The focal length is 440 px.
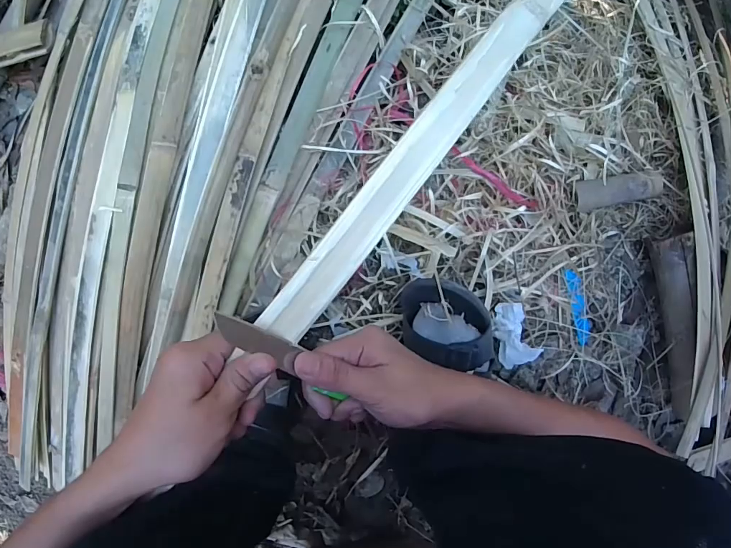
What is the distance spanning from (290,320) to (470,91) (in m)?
0.195

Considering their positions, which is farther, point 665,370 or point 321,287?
point 665,370

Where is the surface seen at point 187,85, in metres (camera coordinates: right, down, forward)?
(-0.200, -0.224, 0.452)

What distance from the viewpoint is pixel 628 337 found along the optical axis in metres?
0.525

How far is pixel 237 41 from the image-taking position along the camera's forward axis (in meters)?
0.442

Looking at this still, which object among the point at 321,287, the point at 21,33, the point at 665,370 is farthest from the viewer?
the point at 665,370

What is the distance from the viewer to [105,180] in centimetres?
44.4

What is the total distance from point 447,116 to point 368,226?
0.092m

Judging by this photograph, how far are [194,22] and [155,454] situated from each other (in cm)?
47.8

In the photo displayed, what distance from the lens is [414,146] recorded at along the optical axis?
0.276 m

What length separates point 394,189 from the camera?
27.7cm

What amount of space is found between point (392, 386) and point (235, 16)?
0.437 meters

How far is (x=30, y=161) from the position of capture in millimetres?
438

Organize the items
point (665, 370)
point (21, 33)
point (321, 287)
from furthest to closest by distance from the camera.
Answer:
point (665, 370) > point (21, 33) > point (321, 287)

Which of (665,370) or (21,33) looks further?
(665,370)

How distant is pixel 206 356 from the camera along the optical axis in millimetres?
251

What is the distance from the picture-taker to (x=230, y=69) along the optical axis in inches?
17.62

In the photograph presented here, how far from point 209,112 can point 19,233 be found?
30.3cm

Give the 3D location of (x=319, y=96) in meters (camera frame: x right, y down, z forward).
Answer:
(-0.048, -0.207, 0.486)

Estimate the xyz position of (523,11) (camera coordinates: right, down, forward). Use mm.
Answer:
(127, -194, 274)

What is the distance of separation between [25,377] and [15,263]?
158mm

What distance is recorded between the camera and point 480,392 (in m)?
0.306
